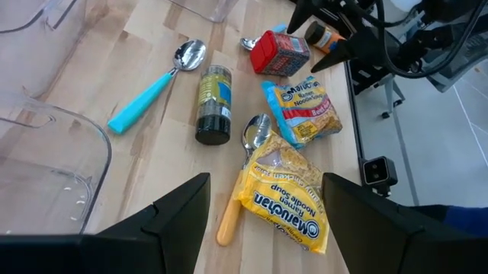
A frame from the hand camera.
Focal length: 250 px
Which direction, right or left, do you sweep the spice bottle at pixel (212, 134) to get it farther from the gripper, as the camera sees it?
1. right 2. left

2.

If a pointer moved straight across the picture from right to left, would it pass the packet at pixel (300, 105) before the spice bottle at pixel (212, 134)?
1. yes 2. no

1.

